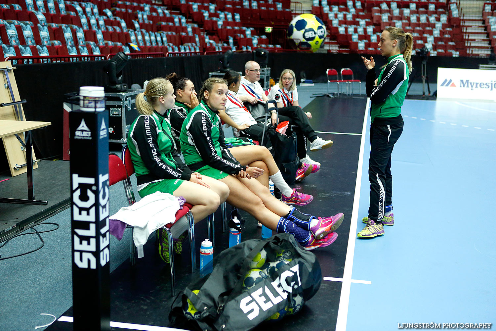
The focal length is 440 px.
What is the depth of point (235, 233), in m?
3.314
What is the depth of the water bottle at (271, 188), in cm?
456.2
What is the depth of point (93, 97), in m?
1.805
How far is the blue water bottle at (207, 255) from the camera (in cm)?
297.6
